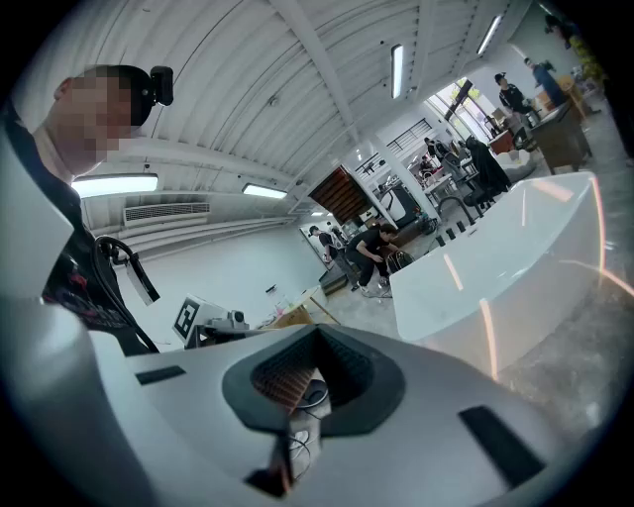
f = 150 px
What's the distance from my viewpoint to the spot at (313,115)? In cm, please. 186
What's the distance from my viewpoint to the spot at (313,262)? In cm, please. 488
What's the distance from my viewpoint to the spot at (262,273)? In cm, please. 311
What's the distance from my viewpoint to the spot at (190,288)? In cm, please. 186
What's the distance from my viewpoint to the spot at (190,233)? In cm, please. 193
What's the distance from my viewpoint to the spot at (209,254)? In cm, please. 239
